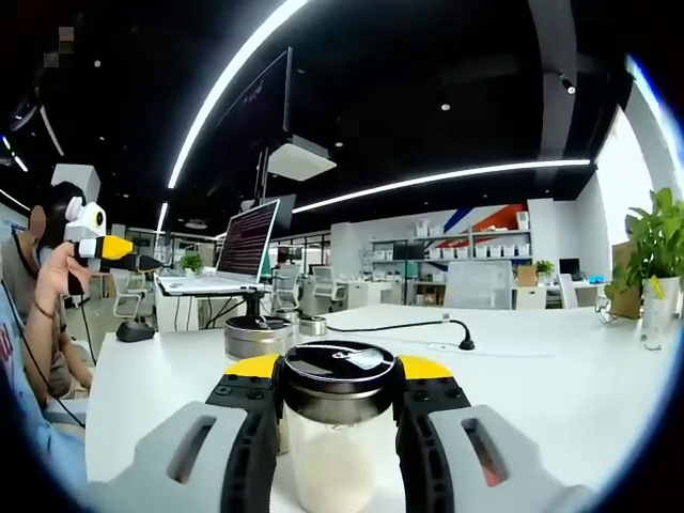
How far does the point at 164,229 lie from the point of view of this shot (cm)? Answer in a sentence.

In this image, the depth of the point at 164,229 is roughly 418.8 cm.

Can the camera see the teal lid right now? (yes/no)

no

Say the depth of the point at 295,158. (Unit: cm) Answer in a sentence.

The depth of the point at 295,158 is 300.3 cm.

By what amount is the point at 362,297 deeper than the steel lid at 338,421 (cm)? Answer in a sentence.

The additional distance from the camera to the point at 362,297, beyond the steel lid at 338,421, is 340.6 cm.

